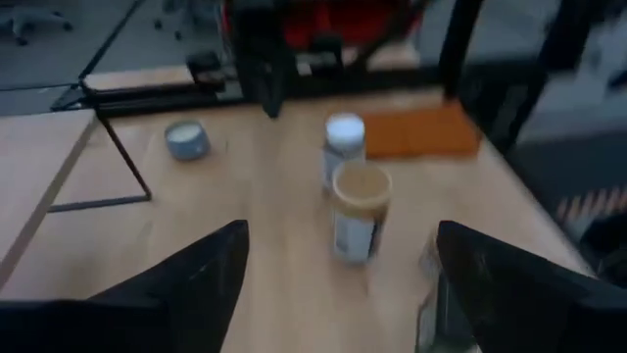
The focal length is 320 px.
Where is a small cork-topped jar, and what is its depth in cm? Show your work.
Location: (362, 181)
Opposite edges: (333, 212), (386, 212)
Size in pixels = 386 - 333 = 53 px
True size ≈ 5.1 cm
Distance = focal length × true size / size in pixels = 320 × 5.1 / 53 = 30.8 cm
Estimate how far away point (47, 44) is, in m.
2.786
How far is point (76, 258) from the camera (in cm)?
37.9
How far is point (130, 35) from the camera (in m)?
2.906
